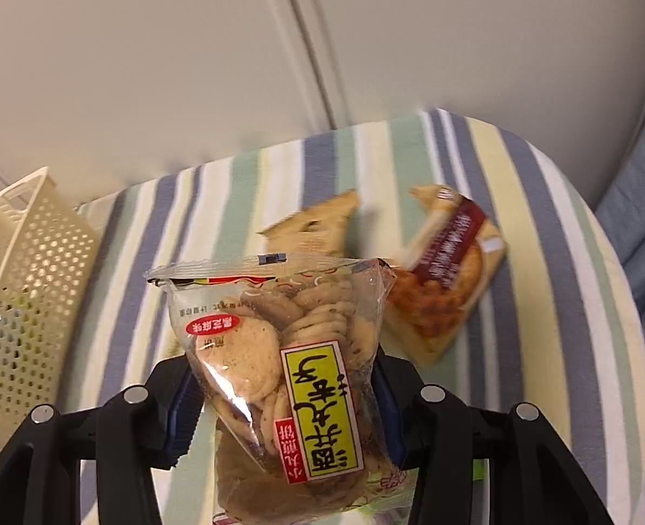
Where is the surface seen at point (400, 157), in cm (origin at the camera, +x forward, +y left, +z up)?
(28.2, -7.1, 9.2)

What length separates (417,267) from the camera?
0.195 m

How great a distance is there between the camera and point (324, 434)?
0.082 m

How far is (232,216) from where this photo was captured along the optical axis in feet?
0.961

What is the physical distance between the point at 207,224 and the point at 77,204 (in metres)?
0.254

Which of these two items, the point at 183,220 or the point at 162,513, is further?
the point at 183,220

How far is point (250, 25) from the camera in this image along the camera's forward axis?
221 mm

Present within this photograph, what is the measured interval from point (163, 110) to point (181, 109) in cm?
2.0

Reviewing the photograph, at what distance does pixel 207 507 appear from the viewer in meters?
0.170

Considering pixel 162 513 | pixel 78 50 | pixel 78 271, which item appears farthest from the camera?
pixel 78 271

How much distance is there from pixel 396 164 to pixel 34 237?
334 mm

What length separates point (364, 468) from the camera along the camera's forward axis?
8.4 cm

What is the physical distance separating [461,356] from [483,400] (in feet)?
0.107

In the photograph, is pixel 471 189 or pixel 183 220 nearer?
pixel 471 189

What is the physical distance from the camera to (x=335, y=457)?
0.081 m

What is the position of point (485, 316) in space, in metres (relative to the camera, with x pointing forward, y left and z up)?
(0.200, -0.108, -0.036)

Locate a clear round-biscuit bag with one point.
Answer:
(286, 370)

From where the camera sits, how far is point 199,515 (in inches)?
6.53
